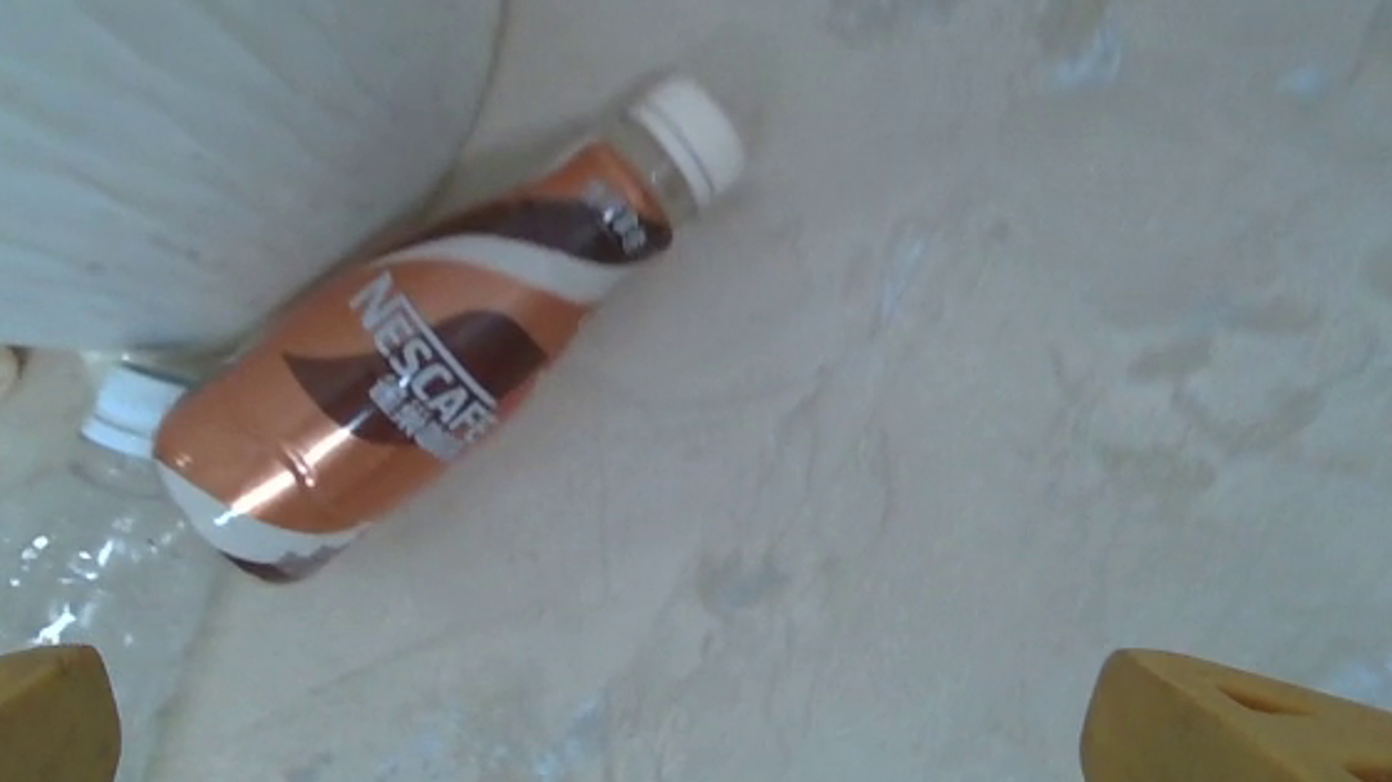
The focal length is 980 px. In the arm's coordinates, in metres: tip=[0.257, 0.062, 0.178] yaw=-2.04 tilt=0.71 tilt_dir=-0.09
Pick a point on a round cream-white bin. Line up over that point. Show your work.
Round cream-white bin: at (105, 3)
Spot straight below the gripper: (797, 588)
Gap right in the image ≈ -0.094 m
Gap up in the image ≈ 0.101 m
Image right, in the arm's axes = (cos(yaw), sin(yaw)) = (cos(-2.04), sin(-2.04)) = (-0.452, -0.892)
Image up, in the arm's axes = (-sin(yaw), cos(yaw)) = (0.892, -0.452)
Move = gap right × image right + gap up × image up = -0.094 × (-0.452, -0.892) + 0.101 × (0.892, -0.452) = (0.133, 0.038) m
New position = tip + move = (0.257, 0.062) + (0.133, 0.038) = (0.390, 0.100) m
Length of the move = √(0.133² + 0.038²) = 0.138 m
Lined up already (within 0.02 m)? 0.138 ≥ 0.02, so no
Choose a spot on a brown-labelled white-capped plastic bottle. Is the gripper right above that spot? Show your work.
Brown-labelled white-capped plastic bottle: at (425, 376)
Spot straight below the gripper: (797, 588)
Gap right in the image ≈ -0.078 m
Gap up in the image ≈ 0.050 m
Image right, in the arm's axes = (cos(yaw), sin(yaw)) = (cos(-2.04), sin(-2.04)) = (-0.452, -0.892)
Image up, in the arm's axes = (-sin(yaw), cos(yaw)) = (0.892, -0.452)
Move = gap right × image right + gap up × image up = -0.078 × (-0.452, -0.892) + 0.050 × (0.892, -0.452) = (0.080, 0.047) m
New position = tip + move = (0.257, 0.062) + (0.080, 0.047) = (0.337, 0.109) m
Length of the move = √(0.080² + 0.047²) = 0.093 m
Lined up (within 0.02 m)? 0.093 ≥ 0.02, so no
